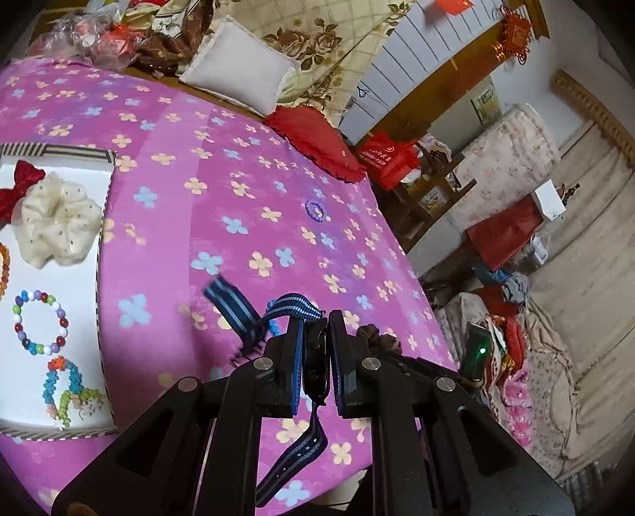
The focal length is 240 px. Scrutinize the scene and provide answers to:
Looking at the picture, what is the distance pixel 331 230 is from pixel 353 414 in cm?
51.3

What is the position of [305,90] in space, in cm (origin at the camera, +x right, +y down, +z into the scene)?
(-4.0, -77.9, 93.1)

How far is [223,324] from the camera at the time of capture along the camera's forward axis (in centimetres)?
26.2

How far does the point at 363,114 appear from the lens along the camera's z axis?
1.25 m

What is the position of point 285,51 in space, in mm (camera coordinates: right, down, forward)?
(-126, -928, 793)

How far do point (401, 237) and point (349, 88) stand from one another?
101.9cm

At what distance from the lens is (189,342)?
0.22 metres

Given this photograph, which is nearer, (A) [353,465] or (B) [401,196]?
(A) [353,465]

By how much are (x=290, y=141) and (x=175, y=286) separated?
644 mm

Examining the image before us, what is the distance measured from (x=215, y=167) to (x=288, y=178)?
0.682 ft

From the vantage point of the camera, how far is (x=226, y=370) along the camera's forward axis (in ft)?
0.76

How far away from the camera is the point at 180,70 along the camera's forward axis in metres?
0.57

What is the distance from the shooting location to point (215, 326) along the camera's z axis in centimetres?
25.4

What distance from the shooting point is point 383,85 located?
1110mm

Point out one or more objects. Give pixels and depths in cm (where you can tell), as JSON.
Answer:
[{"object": "watch", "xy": [315, 359], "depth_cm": 9.5}, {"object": "pink flowered bedspread", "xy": [237, 178], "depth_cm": 44.0}, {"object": "cream scrunchie", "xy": [55, 222]}, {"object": "blue striped strap", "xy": [234, 307]}, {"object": "red bow", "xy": [17, 184]}, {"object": "striped-edged tray", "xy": [103, 222]}]

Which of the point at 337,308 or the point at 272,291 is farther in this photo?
the point at 337,308

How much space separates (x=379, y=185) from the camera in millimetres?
1294
